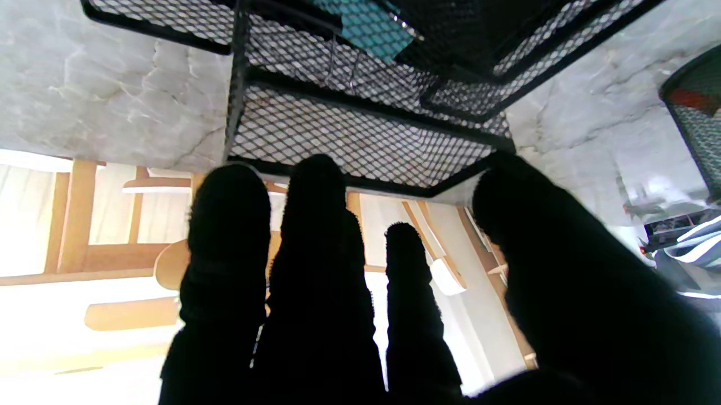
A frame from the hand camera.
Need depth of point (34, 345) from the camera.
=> 20.1cm
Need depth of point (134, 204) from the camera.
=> 27.9cm
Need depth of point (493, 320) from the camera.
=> 38.6cm
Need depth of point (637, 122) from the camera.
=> 29.2cm
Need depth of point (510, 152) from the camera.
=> 11.7cm
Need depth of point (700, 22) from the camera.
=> 18.4cm
